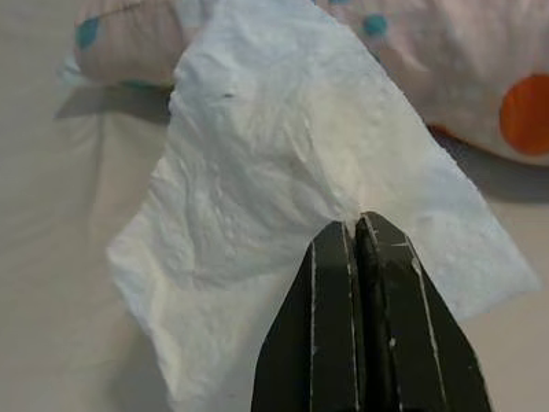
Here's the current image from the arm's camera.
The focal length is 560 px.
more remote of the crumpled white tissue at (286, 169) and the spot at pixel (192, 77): the spot at pixel (192, 77)
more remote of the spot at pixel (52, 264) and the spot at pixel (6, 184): the spot at pixel (6, 184)
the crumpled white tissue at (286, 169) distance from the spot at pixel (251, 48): 41mm
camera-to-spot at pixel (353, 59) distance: 142mm
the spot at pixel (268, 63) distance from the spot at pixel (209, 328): 70mm
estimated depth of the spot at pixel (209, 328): 143mm
